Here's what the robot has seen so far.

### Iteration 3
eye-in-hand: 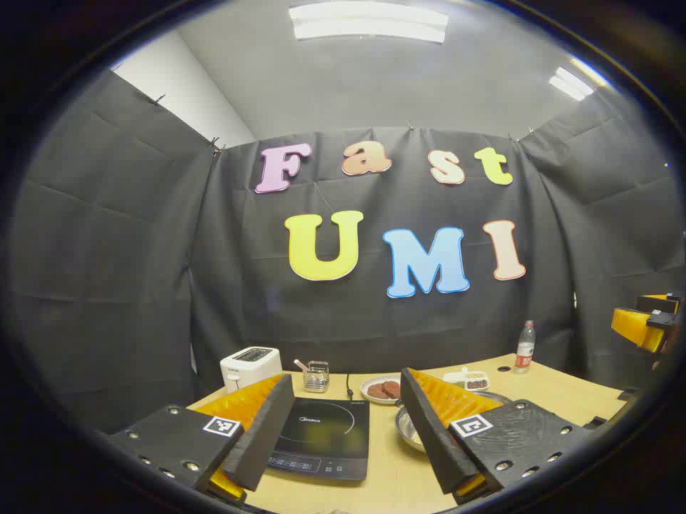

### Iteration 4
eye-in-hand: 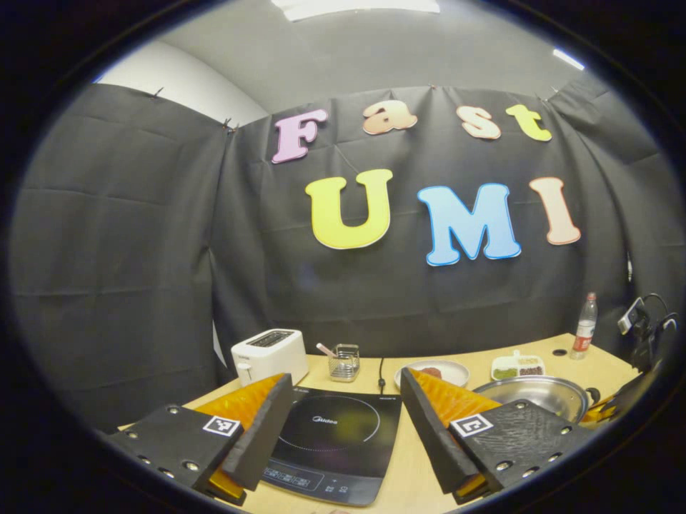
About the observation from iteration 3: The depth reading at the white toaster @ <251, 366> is 22 inches.
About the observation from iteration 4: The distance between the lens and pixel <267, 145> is 41 inches.
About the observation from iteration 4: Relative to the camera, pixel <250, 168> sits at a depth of 41 inches.
